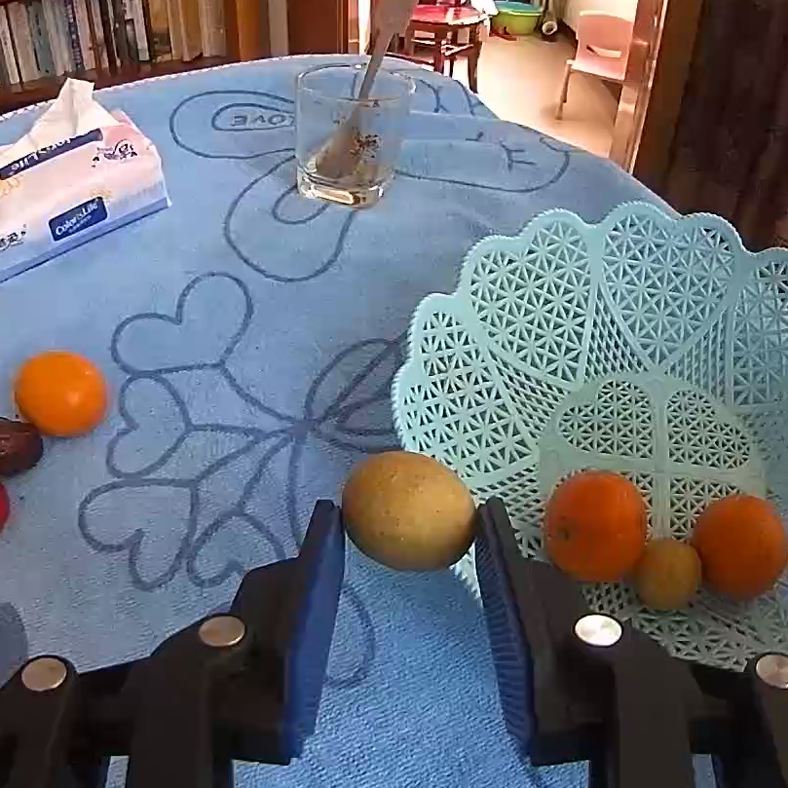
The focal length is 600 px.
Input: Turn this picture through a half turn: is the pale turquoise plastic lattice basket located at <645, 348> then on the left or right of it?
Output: left
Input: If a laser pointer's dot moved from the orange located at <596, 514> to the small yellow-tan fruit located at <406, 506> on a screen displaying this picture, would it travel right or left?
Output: left
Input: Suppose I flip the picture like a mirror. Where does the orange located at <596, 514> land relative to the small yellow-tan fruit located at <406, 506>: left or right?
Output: left
